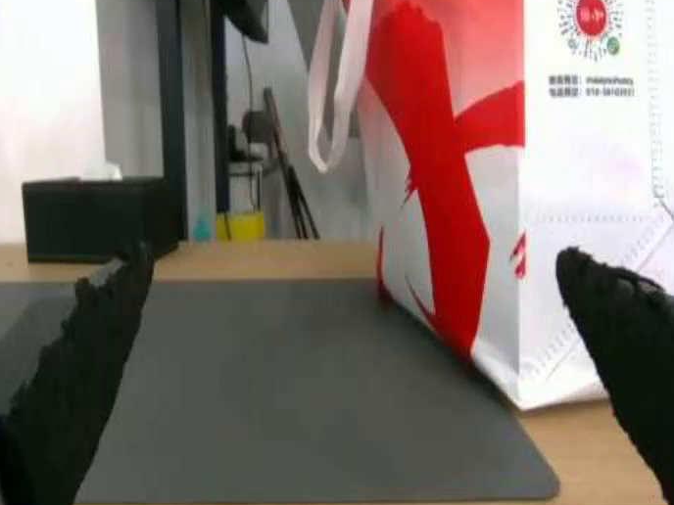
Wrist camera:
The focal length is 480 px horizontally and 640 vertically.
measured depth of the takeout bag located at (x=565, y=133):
30.3 cm
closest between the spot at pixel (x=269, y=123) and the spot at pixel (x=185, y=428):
The spot at pixel (x=185, y=428)
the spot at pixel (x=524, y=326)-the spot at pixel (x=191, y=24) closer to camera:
The spot at pixel (x=524, y=326)
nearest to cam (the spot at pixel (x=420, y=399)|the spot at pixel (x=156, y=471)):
The spot at pixel (x=156, y=471)
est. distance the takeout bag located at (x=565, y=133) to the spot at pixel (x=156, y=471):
28.8 cm
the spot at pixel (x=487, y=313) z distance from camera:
32.2 cm
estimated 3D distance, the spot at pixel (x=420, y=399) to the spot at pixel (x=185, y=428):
15.7 cm
